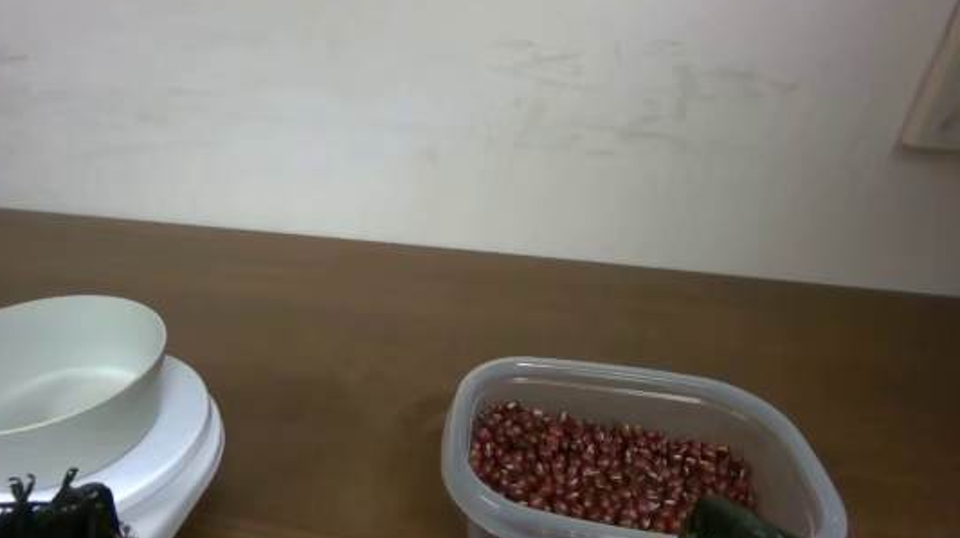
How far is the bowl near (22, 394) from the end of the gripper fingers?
0.314 m.
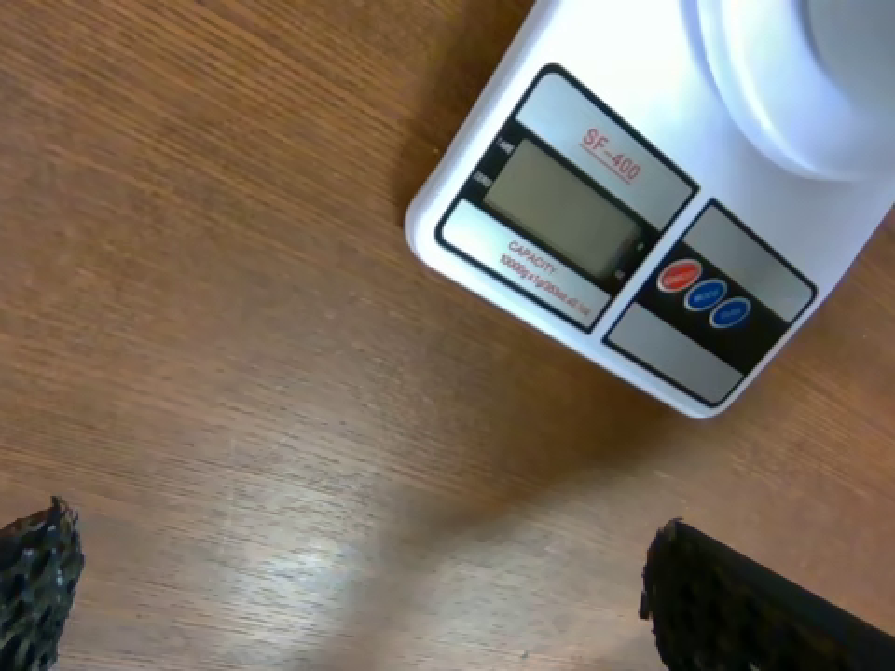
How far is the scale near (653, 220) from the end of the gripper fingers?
0.145 m.
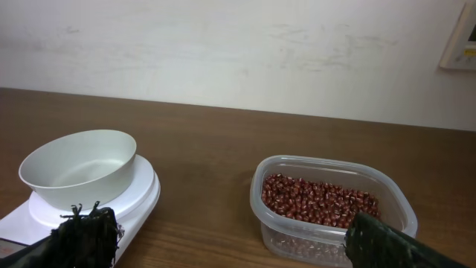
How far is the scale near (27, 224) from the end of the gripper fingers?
0.300 m.
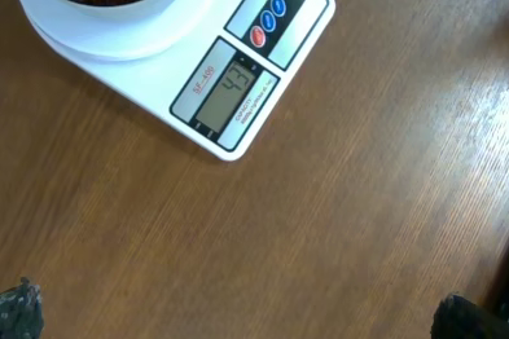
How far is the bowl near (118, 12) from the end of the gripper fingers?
0.209 m.
